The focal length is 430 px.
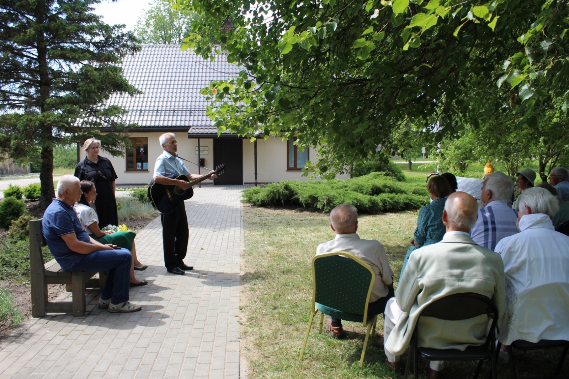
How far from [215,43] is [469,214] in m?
5.03

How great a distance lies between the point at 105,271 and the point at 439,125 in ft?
17.8

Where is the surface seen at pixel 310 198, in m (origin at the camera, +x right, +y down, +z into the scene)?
(0.80, 0.27, 13.05)

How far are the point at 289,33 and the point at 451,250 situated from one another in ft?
6.84

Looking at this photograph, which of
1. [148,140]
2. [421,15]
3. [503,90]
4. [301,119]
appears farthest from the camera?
[148,140]

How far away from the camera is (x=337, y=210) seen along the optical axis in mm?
3768

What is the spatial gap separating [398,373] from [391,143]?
3982 millimetres

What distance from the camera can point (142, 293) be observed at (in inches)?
213

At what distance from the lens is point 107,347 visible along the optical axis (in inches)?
154

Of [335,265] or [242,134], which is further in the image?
[242,134]

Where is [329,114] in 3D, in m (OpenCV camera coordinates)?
(0.48, -0.80, 4.55)

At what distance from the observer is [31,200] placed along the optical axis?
1439 cm

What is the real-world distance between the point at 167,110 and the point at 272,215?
13.1 m

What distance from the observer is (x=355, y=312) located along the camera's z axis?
11.6 feet

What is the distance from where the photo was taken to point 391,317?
330 centimetres

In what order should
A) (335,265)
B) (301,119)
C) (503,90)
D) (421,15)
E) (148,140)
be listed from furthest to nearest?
(148,140), (503,90), (301,119), (335,265), (421,15)

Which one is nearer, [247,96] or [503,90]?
[247,96]

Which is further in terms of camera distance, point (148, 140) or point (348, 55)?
point (148, 140)

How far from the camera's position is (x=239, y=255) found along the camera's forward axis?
7.58 meters

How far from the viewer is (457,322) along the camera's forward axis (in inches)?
114

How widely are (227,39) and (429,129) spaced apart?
315cm

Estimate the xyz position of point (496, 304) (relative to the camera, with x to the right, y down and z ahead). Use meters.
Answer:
(1.44, 0.78, 2.91)

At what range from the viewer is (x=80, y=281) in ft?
14.9
